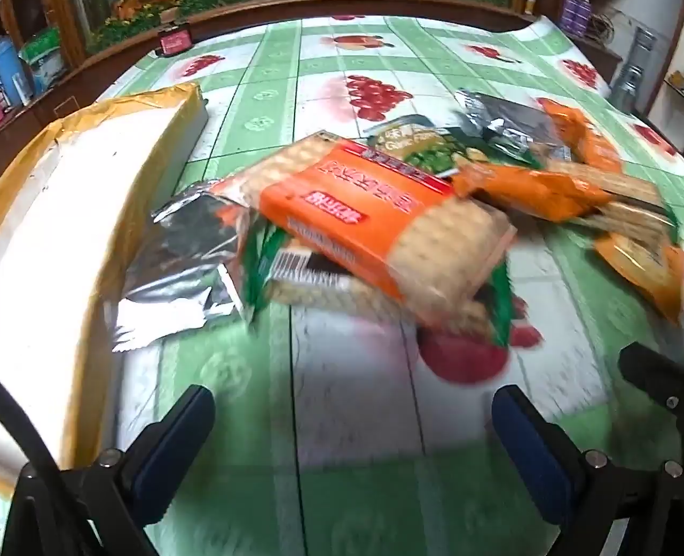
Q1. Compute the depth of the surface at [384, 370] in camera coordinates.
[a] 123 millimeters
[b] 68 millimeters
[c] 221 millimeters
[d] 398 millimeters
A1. [a] 123 millimeters

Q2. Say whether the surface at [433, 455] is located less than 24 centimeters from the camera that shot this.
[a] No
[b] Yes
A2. [b] Yes

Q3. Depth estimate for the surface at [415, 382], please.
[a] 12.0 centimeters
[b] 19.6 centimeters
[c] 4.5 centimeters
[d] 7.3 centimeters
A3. [a] 12.0 centimeters

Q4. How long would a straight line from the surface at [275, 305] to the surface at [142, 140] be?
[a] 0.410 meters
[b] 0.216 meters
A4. [b] 0.216 meters

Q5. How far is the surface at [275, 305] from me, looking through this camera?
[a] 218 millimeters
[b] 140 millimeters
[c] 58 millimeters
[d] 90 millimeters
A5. [b] 140 millimeters

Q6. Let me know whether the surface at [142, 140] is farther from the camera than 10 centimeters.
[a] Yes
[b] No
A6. [a] Yes

